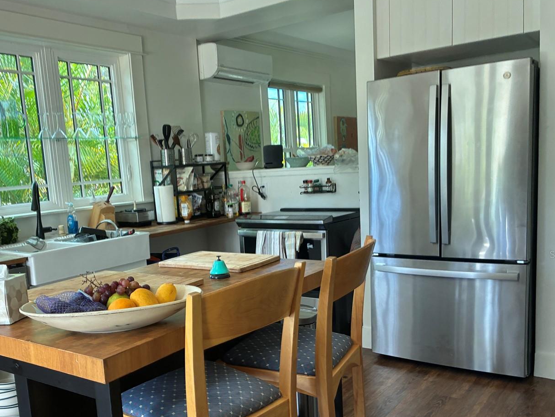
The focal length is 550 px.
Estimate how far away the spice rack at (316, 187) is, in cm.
454.6
